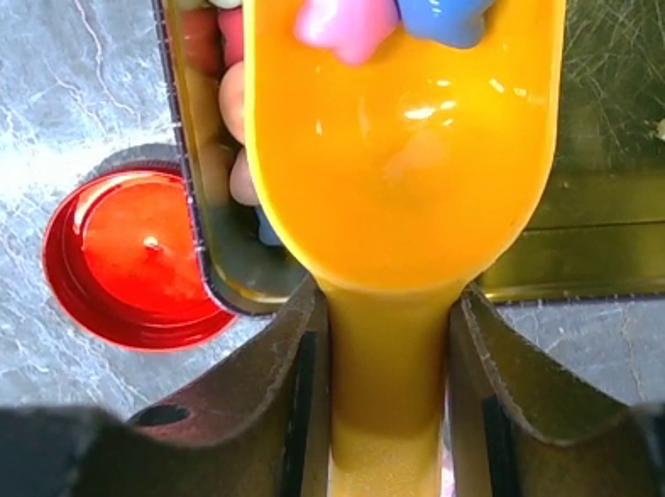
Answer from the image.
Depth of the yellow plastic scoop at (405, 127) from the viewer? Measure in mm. Roughly 133 mm from the viewpoint.
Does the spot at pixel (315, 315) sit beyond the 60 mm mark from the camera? yes
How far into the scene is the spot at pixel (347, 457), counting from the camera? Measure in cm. 13.2 cm, roughly.
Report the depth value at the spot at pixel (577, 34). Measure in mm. Close to 195 mm.
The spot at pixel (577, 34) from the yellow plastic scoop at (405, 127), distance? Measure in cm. Straight line: 9.7 cm.
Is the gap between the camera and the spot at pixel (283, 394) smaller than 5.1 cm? no
